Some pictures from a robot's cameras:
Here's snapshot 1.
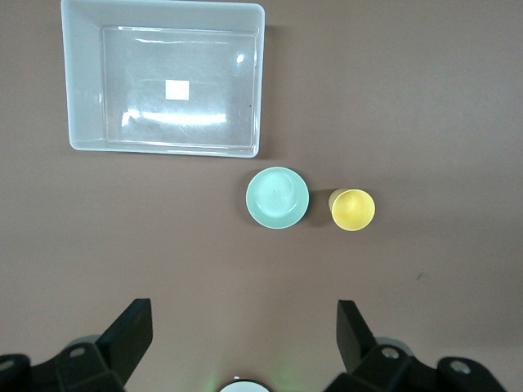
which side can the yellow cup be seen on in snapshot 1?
Right

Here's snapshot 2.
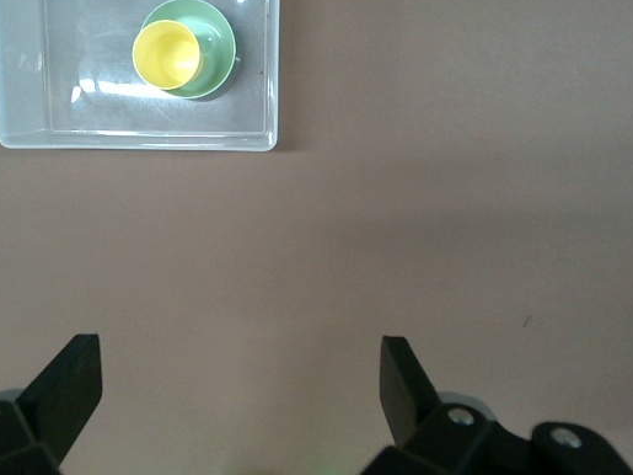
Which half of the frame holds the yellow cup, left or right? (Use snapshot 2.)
Left

